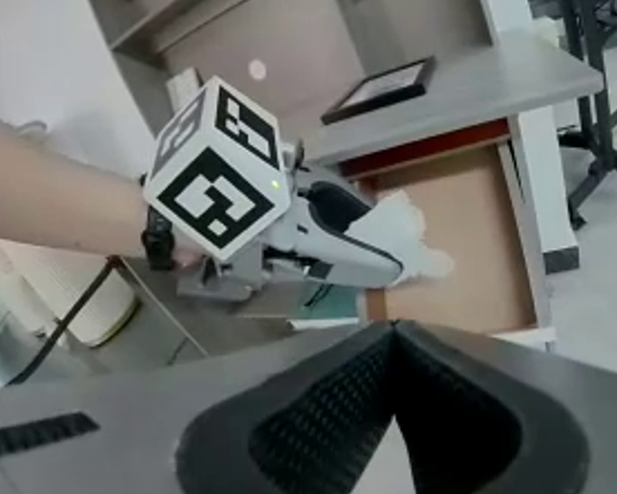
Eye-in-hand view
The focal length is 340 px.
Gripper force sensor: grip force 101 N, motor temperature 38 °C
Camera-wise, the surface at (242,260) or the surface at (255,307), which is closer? Should be the surface at (242,260).
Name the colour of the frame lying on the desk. Black.
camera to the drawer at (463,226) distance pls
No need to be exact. 37 cm.
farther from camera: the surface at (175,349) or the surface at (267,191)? My answer is the surface at (175,349).
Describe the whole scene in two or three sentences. A person's arm reaches in from the left, with a hand-held gripper that has a cube of black and white markers on it. The gripper is over an open drawer beneath a desk, next to something white and crumpled-looking. A framed item lies on the desk, and the dark jaws of another gripper fill the bottom of the view.
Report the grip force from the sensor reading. 101 N.
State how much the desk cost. The photo can't tell me that.
